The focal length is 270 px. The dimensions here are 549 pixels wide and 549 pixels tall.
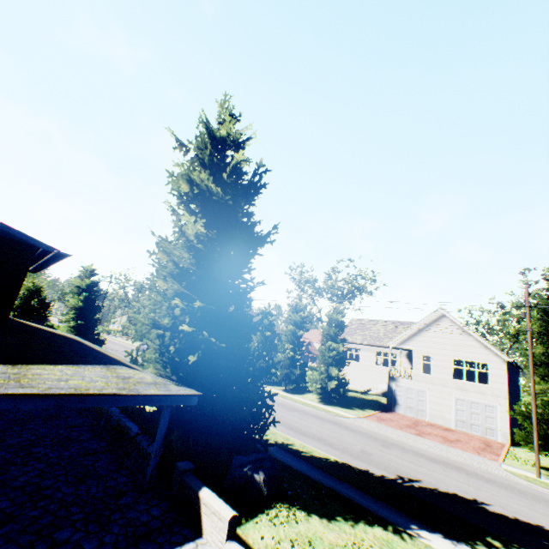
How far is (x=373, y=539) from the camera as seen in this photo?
8.07 meters

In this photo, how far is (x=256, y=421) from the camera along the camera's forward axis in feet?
40.1

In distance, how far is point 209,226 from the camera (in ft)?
39.4

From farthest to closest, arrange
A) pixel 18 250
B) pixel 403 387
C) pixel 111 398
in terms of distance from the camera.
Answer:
pixel 403 387 → pixel 18 250 → pixel 111 398

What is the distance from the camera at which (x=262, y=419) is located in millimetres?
12375

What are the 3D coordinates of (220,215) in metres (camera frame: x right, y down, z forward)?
(-2.20, -2.37, 11.06)

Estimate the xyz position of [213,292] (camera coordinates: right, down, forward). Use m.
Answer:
(-2.44, 0.70, 10.91)

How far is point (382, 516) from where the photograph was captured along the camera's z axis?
30.1ft

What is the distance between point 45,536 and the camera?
6.11 meters

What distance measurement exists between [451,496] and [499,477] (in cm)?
641

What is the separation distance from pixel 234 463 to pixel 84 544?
15.3ft

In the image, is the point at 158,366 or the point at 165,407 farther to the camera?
the point at 158,366

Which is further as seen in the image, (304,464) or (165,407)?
(304,464)

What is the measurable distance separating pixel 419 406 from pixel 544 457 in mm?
9002

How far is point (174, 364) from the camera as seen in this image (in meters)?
10.8

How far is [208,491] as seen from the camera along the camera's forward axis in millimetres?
7438

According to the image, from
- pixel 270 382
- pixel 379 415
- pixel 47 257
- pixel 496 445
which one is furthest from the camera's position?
pixel 270 382

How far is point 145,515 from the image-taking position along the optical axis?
736 centimetres

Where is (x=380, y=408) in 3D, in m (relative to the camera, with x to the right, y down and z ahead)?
(11.37, 14.41, 29.47)

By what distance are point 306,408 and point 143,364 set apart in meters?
17.9

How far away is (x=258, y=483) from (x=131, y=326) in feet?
227

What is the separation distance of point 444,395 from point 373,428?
9.77m

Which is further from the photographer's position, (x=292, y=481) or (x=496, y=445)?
(x=496, y=445)
